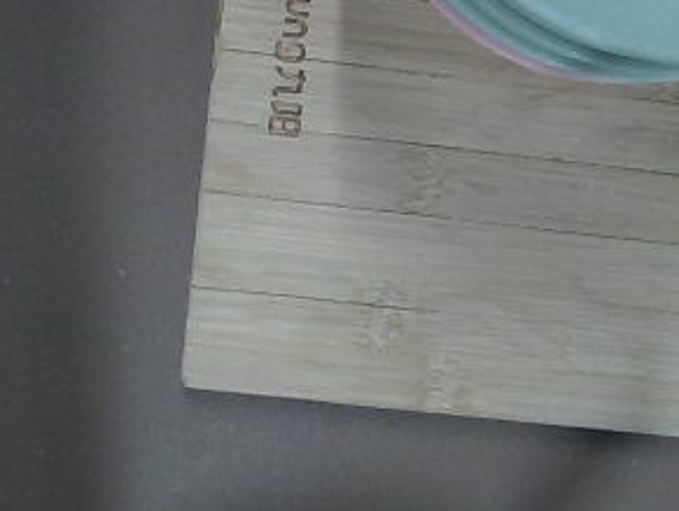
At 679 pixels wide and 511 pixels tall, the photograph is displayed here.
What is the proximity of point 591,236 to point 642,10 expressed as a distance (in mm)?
102

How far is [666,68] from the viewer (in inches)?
9.26

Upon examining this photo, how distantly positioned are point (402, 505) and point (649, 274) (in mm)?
113

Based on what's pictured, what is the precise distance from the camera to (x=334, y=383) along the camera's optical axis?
0.348 meters

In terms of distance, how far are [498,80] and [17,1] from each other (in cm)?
15.5

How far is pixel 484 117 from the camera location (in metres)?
0.338

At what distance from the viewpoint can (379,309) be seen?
1.133 ft

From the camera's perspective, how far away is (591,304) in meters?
0.350

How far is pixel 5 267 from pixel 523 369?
6.75 inches

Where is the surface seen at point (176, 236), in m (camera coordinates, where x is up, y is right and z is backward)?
(0.006, -0.054, -0.352)

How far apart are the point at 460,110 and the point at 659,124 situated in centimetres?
6.3

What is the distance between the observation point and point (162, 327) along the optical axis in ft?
1.171

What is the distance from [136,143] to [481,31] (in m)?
0.135

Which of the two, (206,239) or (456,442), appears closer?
(206,239)

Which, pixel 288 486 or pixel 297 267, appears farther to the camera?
pixel 288 486

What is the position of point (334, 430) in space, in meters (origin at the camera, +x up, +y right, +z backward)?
(-0.059, -0.002, -0.366)

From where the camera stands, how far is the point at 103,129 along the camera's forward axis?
0.346 meters

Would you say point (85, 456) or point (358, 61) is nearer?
point (358, 61)

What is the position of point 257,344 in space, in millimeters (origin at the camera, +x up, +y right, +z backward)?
(-28, -26, -345)

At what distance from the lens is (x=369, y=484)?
370 millimetres

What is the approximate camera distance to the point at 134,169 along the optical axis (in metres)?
0.349
